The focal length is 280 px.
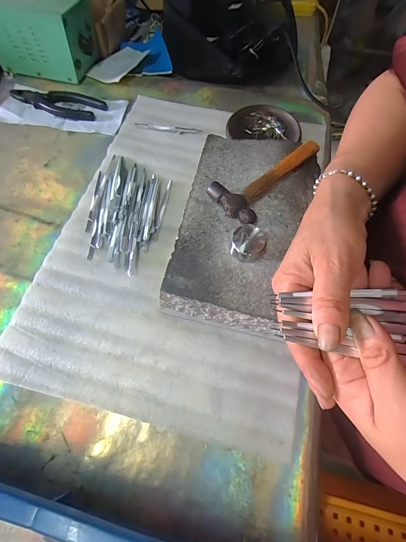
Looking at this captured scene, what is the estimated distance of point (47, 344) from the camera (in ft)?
1.007

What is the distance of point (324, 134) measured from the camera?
1.429 ft

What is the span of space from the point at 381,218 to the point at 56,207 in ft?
1.280

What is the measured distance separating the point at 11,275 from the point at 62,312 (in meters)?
0.088

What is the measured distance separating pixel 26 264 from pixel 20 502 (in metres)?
0.243

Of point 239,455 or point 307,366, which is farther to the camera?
point 239,455

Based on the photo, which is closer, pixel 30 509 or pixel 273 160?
pixel 30 509

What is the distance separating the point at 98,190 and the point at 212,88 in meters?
0.299

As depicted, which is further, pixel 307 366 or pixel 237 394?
pixel 237 394

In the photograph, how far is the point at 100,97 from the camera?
0.470m

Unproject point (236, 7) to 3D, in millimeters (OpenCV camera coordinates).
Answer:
(65, -518, 518)

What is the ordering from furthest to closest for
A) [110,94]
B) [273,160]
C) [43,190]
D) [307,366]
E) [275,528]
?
[110,94] → [43,190] → [273,160] → [275,528] → [307,366]

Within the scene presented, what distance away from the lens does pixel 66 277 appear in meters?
0.337

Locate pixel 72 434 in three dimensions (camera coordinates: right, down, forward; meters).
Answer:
(-0.126, 0.158, 0.279)

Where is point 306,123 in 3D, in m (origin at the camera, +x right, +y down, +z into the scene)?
(0.170, -0.245, 0.450)

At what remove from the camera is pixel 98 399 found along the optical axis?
11.39 inches

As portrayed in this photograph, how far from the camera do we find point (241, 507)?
0.858 feet

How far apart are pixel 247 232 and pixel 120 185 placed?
205 mm

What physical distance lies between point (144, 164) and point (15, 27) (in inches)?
12.47

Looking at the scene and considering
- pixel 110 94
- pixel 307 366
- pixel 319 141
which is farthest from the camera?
pixel 110 94

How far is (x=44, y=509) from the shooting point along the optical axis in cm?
19.6

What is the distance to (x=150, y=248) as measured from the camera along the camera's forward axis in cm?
35.8

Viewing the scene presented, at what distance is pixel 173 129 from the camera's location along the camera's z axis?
1.446ft
